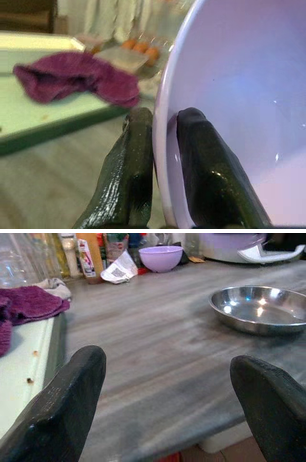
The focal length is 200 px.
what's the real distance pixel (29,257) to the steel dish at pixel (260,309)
53.4 centimeters
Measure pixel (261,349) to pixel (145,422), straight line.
17.0 centimeters
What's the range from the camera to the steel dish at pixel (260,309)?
30.9 centimeters
